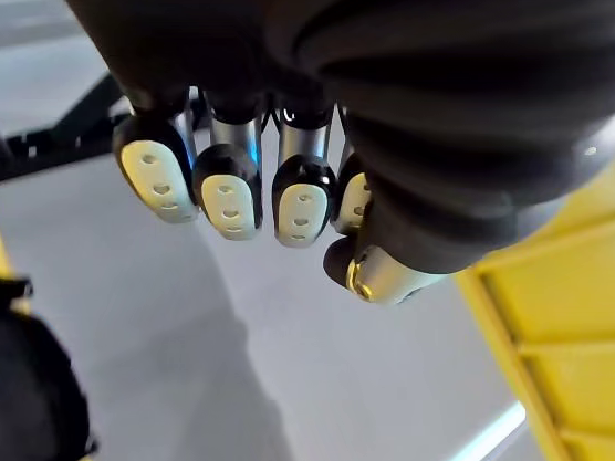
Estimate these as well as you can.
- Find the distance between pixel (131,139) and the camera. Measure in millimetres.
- 117 mm
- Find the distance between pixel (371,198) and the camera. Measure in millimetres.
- 102 mm
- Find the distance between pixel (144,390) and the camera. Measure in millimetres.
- 643 mm
